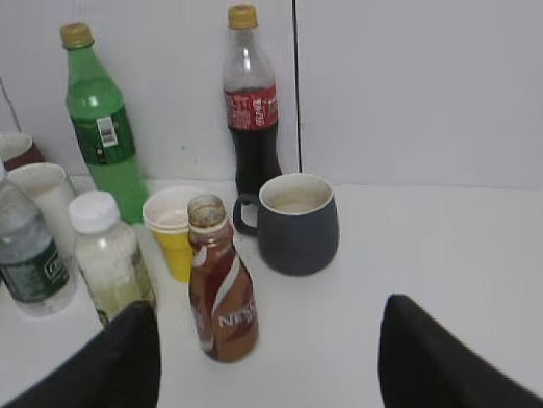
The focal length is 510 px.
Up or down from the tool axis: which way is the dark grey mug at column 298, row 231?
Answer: Down.
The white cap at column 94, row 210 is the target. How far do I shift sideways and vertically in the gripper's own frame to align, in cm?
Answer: Left: 14.4 centimetres, down: 8.8 centimetres.
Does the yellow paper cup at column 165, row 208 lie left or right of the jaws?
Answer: Left.
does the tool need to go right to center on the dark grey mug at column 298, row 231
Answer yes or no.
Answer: Yes.
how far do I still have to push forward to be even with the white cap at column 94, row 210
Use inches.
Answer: 11.8 inches.
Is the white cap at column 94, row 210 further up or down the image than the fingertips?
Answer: Up.
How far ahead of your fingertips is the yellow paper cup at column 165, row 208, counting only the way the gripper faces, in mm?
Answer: 402 millimetres.
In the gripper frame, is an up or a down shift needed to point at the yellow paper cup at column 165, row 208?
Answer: Down.
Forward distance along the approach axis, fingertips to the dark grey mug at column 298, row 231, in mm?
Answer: 359 millimetres.
